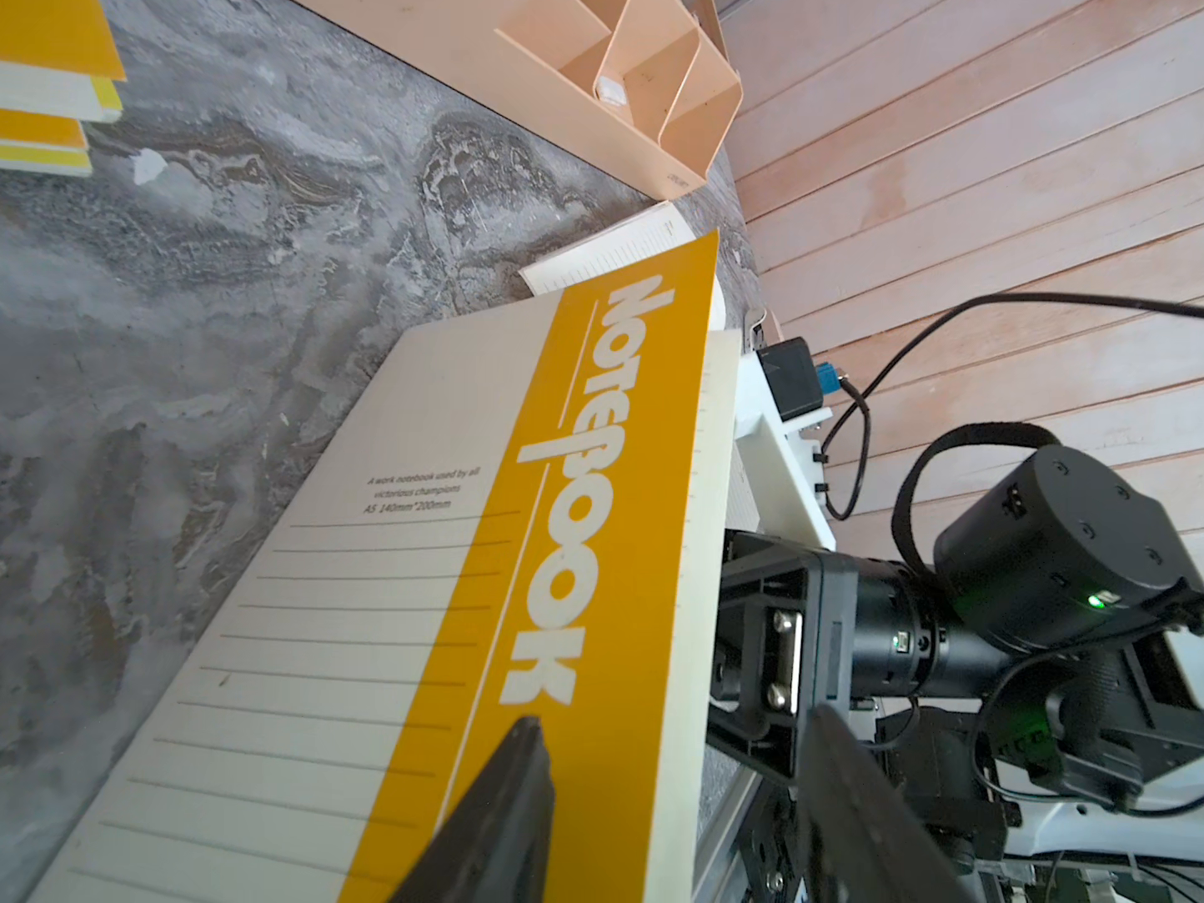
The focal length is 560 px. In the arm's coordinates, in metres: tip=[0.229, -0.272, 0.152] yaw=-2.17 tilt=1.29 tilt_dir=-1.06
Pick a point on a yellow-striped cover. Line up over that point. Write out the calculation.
Yellow-striped cover: pixel (583, 551)
Spot straight below the gripper: (261, 758)
Offset right in the picture ≈ 0.002 m
Offset up in the picture ≈ 0.036 m
Picture right, in the arm's axes = (cos(yaw), sin(yaw)) = (cos(-2.17), sin(-2.17)) = (-0.564, -0.826)
Picture up, in the arm's axes = (-sin(yaw), cos(yaw)) = (0.826, -0.564)
Move = offset right × picture right + offset up × picture up = 0.002 × (-0.564, -0.826) + 0.036 × (0.826, -0.564) = (0.029, -0.022) m
Target = tip + move = (0.229, -0.272) + (0.029, -0.022) = (0.258, -0.294) m
Length of the move = √(0.029² + (-0.022)²) = 0.036 m
Lined up before the move (within 0.02 m)? 0.036 ≥ 0.02, so no
